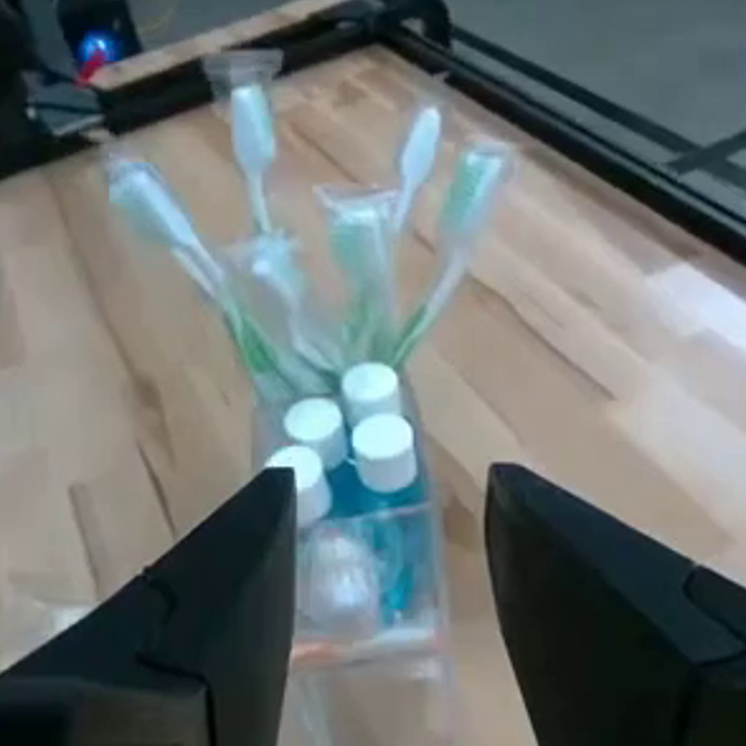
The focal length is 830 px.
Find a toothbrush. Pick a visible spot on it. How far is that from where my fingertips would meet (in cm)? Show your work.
Where the fingertips would meet: pixel (408, 510), depth ≈ 10.9 cm
Toothbrush: pixel (488, 158), depth ≈ 28.7 cm
Ahead = object depth - fingertip depth = 28.7 - 10.9 = 17.8 cm
Right of the fingertips ≈ 4.5 cm
Down from the fingertips ≈ -9.2 cm
Total distance = √(ahead² + right² + down²) = √(17.8² + 4.5² + (-9.2)²) = 20.5 cm
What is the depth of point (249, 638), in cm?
7.3
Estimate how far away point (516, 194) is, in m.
0.58
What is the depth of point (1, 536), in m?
0.43
